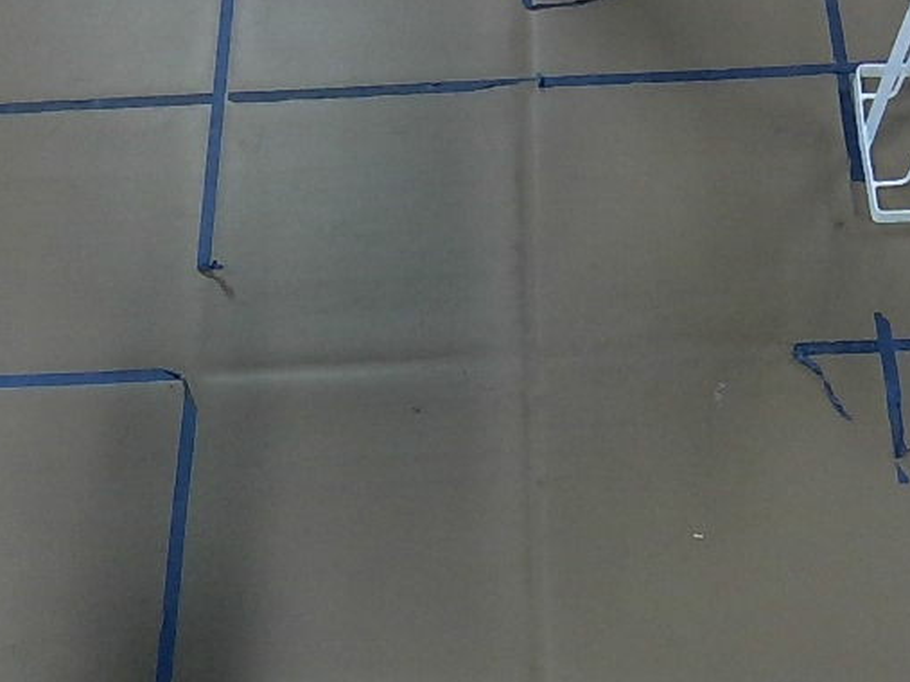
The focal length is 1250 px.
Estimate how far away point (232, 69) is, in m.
1.003
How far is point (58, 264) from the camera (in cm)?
94.3
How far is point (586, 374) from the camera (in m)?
0.877
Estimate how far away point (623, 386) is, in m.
0.871
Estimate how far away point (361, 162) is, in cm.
95.9
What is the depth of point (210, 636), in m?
0.818
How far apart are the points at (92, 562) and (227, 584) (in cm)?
9.4
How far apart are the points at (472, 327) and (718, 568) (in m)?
0.242
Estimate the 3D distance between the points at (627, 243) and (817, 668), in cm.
33.0
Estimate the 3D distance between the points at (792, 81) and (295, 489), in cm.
48.9
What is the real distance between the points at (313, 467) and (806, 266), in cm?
38.0
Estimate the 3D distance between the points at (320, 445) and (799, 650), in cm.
34.6
